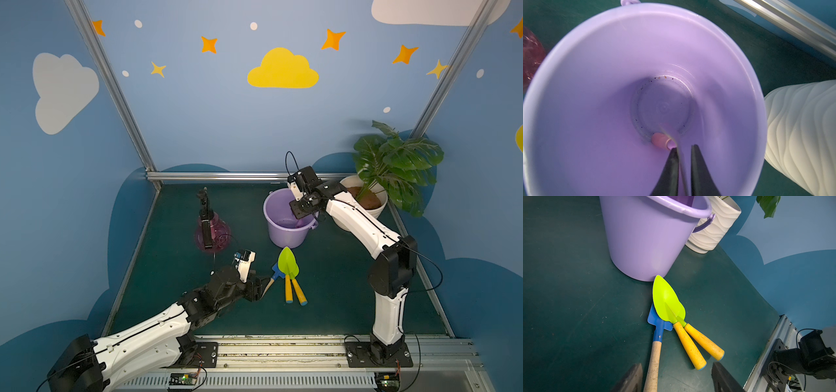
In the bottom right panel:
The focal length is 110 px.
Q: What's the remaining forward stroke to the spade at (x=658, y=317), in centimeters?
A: 12.7
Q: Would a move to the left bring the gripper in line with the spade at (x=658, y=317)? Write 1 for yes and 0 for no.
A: 1
